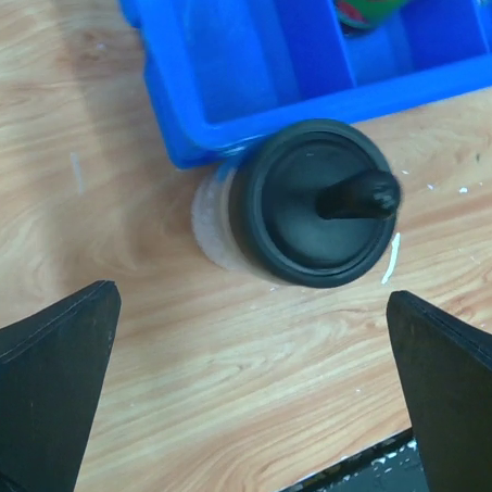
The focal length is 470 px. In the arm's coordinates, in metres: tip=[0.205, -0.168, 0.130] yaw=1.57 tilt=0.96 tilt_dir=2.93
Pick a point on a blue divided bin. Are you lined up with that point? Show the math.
Blue divided bin: at (255, 66)
Spot straight below the gripper: (191, 283)
Error right in the image: about 0.032 m
Error up in the image: about 0.126 m
Image right, in the arm's axes = (cos(yaw), sin(yaw)) = (cos(1.57), sin(1.57)) = (0.001, 1.000)
Image up, in the arm's axes = (-sin(yaw), cos(yaw)) = (-1.000, 0.001)
Move = error right * image right + error up * image up = 0.032 * (0.001, 1.000) + 0.126 * (-1.000, 0.001) = (-0.126, 0.032) m
Goal = tip + move = (0.205, -0.168) + (-0.126, 0.032) = (0.079, -0.136) m
Distance to move = sqrt((-0.126)^2 + 0.032^2) = 0.130 m
Lined up (within 0.02 m)? 0.130 >= 0.02, so no
